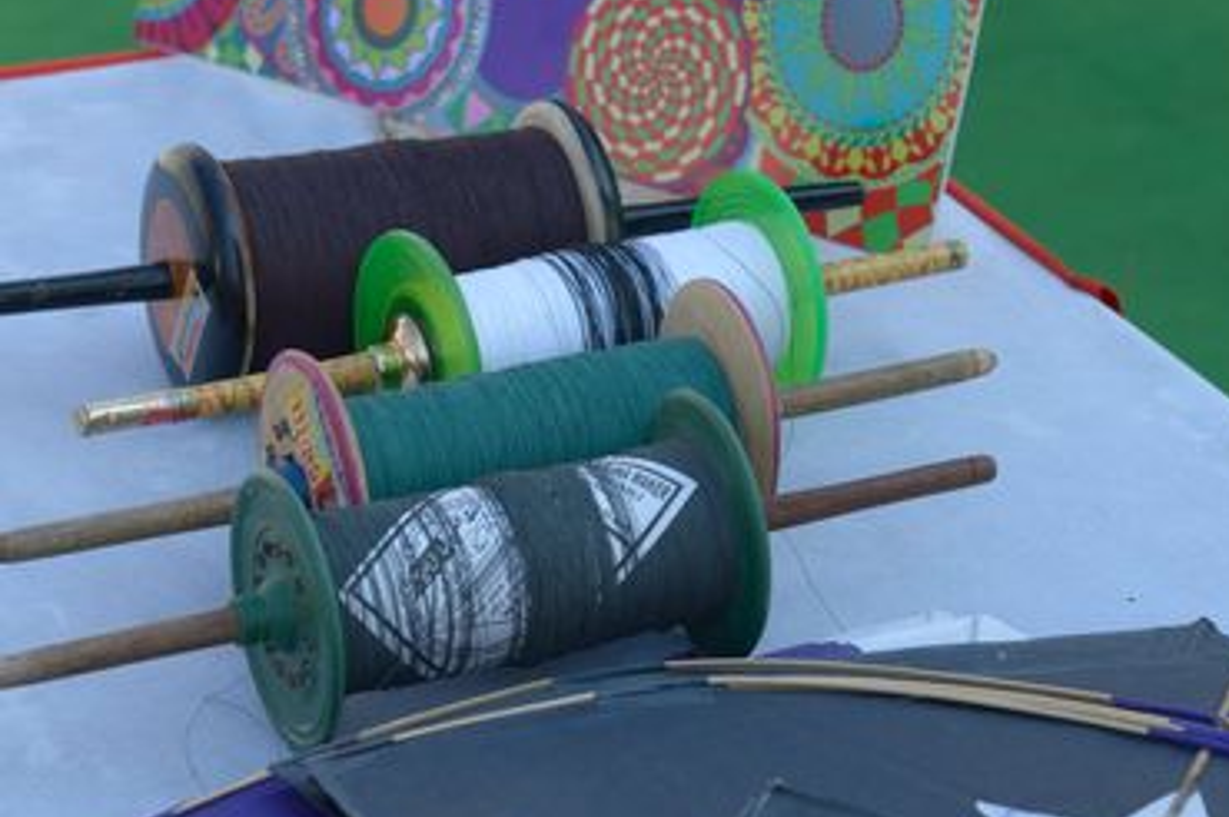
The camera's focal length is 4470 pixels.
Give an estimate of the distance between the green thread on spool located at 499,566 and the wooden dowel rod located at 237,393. The wooden dowel rod located at 237,393 lies at a distance from the green thread on spool located at 499,566 of about 0.7ft.
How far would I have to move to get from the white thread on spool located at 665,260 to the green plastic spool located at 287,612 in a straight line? The white thread on spool located at 665,260 and the green plastic spool located at 287,612 are 0.9ft apart.
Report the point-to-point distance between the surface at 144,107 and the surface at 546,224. distance from the surface at 144,107 to the surface at 546,224 is roughly 1.1ft
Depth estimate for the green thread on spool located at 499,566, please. The picture puts the green thread on spool located at 499,566 at a depth of 5.1ft.
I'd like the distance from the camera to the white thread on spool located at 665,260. From where the picture was taken, the white thread on spool located at 665,260 is about 5.8ft away.
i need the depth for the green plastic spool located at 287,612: In camera coordinates, the green plastic spool located at 287,612 has a depth of 5.1ft.
